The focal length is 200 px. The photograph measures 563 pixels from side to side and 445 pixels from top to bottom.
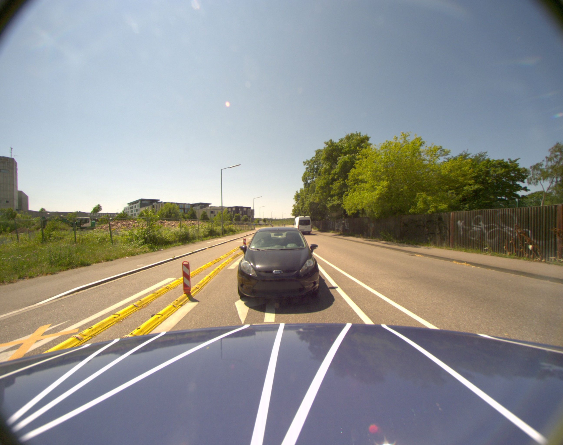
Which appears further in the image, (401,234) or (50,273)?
(401,234)

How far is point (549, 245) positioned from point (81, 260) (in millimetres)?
17391

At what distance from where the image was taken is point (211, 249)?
13.9 metres

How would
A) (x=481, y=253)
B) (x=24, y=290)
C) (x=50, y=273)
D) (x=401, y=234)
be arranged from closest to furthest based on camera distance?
(x=24, y=290)
(x=50, y=273)
(x=481, y=253)
(x=401, y=234)

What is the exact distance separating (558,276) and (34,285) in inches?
600

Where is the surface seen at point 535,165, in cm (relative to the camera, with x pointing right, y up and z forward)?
(6288, 1467, 4913)

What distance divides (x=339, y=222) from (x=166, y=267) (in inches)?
906

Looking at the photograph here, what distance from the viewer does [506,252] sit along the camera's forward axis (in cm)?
839

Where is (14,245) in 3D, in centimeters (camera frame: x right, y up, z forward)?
(-1876, -148, 1381)

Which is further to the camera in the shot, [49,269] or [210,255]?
[210,255]

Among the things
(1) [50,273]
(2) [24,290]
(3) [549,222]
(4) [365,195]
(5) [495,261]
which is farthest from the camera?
(4) [365,195]

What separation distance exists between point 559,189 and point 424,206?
63.4 m

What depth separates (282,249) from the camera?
564cm

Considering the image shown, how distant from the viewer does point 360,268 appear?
24.4 ft

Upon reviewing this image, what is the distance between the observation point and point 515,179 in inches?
1707

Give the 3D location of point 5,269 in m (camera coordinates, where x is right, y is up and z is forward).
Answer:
(-8.97, -1.45, 6.42)

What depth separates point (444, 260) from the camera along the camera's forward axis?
28.1 ft

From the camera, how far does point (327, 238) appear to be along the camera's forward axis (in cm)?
2248

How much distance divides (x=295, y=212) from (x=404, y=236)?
52.2m

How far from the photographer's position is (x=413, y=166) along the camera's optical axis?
1511 centimetres

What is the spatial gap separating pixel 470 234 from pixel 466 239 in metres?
0.35

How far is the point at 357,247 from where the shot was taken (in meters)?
13.8

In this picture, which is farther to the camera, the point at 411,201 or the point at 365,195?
the point at 365,195
